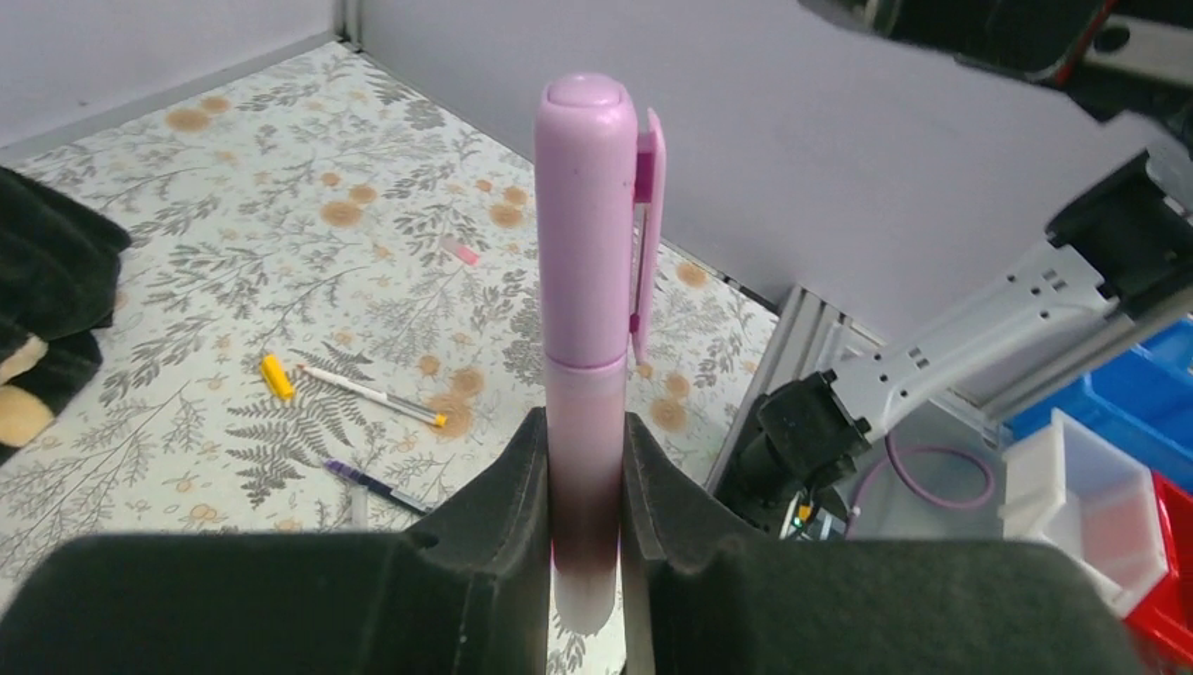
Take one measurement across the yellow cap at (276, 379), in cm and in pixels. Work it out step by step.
Actual size ≈ 4.3 cm
Edges: (264, 356), (288, 400)
Apparent size = √((288 − 264)² + (400 − 356)²) = 50 px
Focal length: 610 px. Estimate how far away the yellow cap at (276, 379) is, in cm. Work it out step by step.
Depth = focal length × actual size ÷ apparent size = 610 × 4.3 ÷ 50 = 52.5 cm
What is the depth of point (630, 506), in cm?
8.9
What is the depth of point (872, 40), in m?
0.605
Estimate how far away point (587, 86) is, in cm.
7.8
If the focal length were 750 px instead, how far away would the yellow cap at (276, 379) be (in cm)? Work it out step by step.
Depth = focal length × actual size ÷ apparent size = 750 × 4.3 ÷ 50 = 64.5 cm
